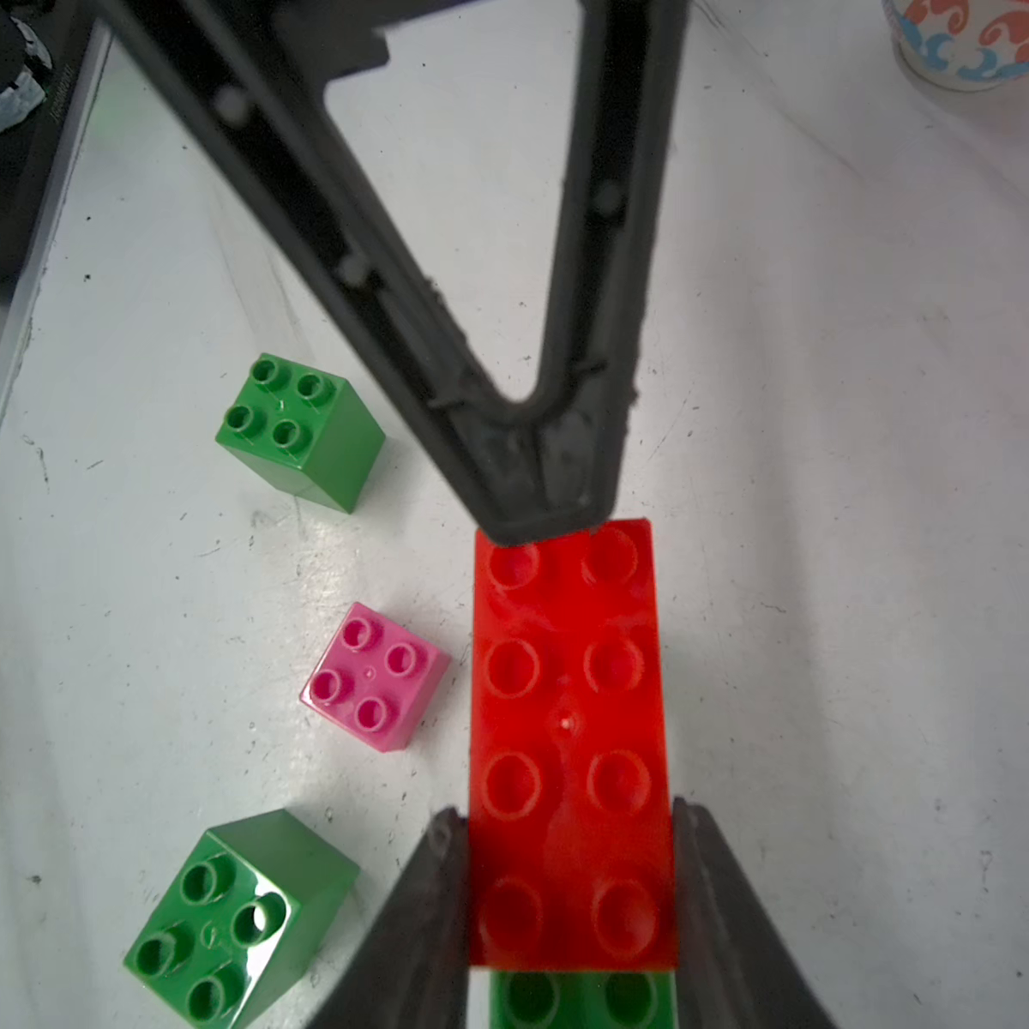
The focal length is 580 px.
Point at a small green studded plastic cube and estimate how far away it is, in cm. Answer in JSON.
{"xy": [302, 430], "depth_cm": 17.5}
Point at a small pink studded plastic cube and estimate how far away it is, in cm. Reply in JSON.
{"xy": [370, 688], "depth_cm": 17.2}
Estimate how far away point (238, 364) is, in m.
0.232
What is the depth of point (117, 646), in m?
0.197
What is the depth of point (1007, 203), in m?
0.247
